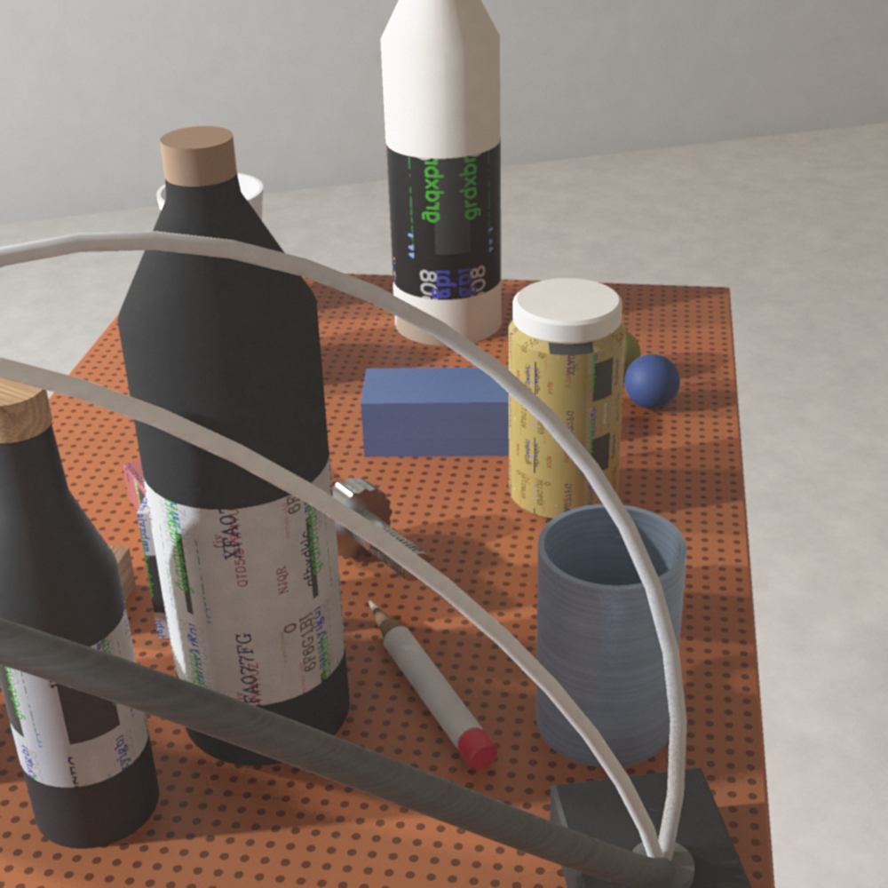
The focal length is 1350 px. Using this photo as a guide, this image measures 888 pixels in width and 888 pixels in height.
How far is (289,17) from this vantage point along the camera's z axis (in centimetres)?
322.8

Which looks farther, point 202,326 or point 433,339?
point 433,339

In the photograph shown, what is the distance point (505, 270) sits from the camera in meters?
2.972

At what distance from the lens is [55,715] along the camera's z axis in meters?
0.594

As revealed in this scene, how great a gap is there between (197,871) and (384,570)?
9.62 inches

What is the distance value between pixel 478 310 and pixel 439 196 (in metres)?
0.102

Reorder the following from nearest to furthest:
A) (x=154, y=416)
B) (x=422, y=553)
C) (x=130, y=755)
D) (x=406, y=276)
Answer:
(x=154, y=416)
(x=130, y=755)
(x=422, y=553)
(x=406, y=276)

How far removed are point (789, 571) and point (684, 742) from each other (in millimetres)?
1480

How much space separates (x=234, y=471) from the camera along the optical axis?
0.592 m

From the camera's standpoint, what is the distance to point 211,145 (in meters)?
0.550

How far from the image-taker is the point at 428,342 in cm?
108.2

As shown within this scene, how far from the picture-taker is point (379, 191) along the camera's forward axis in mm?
3420

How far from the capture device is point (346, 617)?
0.783 metres

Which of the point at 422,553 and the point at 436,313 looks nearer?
the point at 422,553

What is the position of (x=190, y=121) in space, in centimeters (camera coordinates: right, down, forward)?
(-61.8, -78.6, 329.0)

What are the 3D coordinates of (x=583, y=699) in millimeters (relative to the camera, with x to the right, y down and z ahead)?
(68, 124, 655)

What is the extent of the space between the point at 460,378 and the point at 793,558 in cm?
121.7
